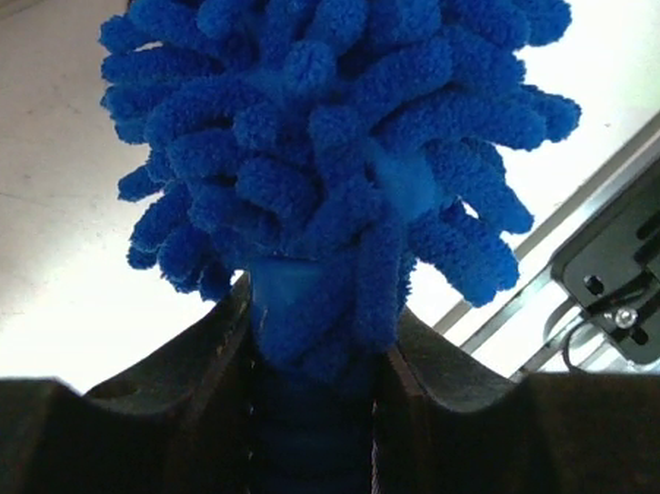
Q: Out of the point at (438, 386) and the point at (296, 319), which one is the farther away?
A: The point at (296, 319) is the more distant one.
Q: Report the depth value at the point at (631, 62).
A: Approximately 23.5cm.
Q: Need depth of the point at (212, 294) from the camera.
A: The depth is 11.8cm.
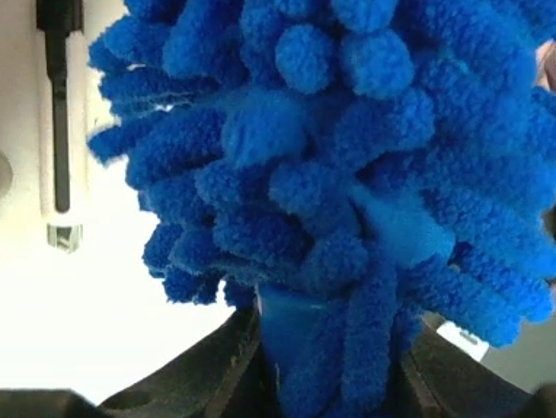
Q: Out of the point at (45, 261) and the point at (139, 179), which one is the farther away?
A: The point at (45, 261) is the more distant one.
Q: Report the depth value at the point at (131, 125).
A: Approximately 10.6cm.
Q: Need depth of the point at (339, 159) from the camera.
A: The depth is 8.4cm.
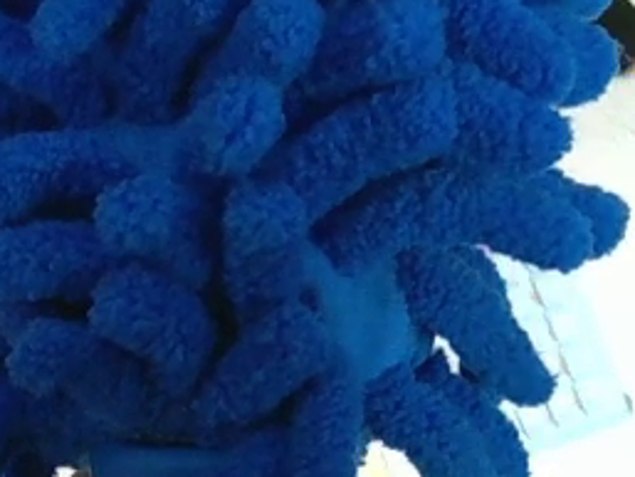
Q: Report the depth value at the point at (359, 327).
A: Approximately 9.9cm.
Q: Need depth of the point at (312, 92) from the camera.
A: The depth is 9.6cm.
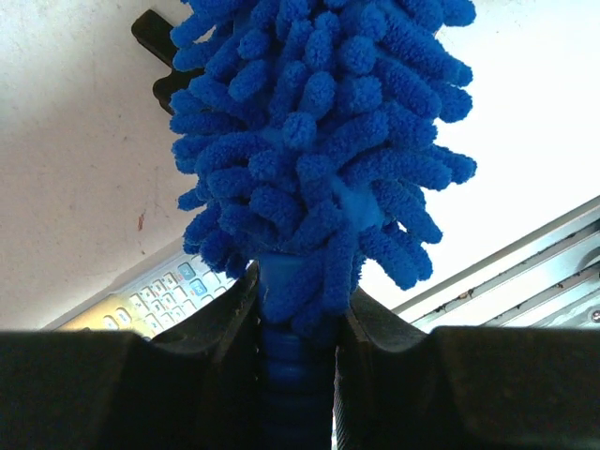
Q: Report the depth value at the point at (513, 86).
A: Approximately 24.5cm.
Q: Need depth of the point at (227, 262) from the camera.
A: The depth is 11.3cm.
